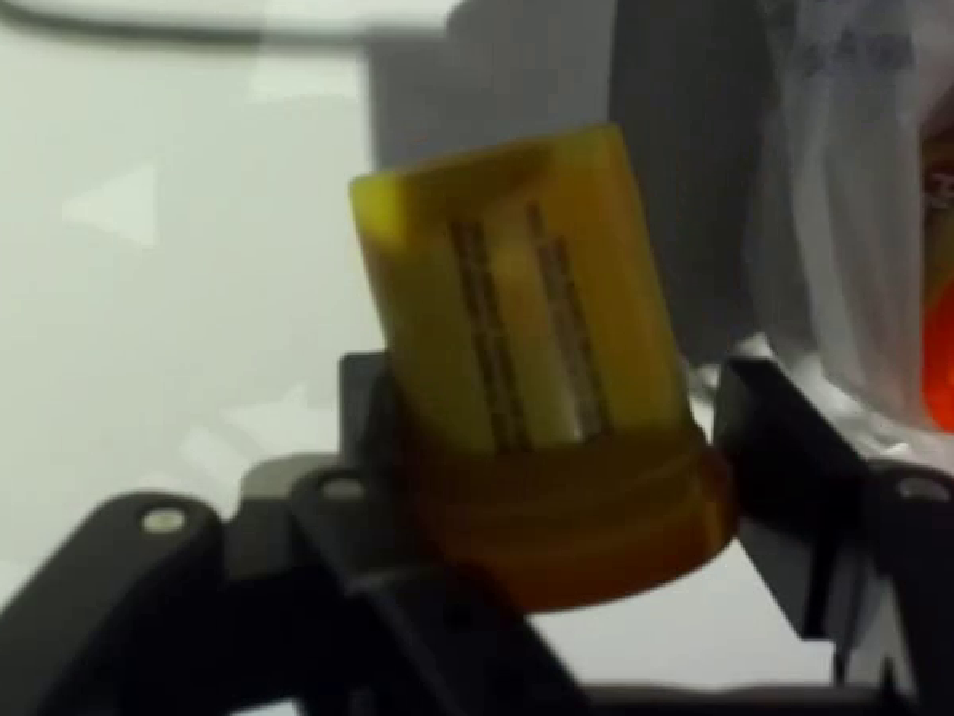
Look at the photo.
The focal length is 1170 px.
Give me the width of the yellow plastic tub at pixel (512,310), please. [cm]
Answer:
4 cm
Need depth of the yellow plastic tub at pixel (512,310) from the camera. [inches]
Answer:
6 in
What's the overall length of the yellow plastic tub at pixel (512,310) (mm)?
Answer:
59 mm
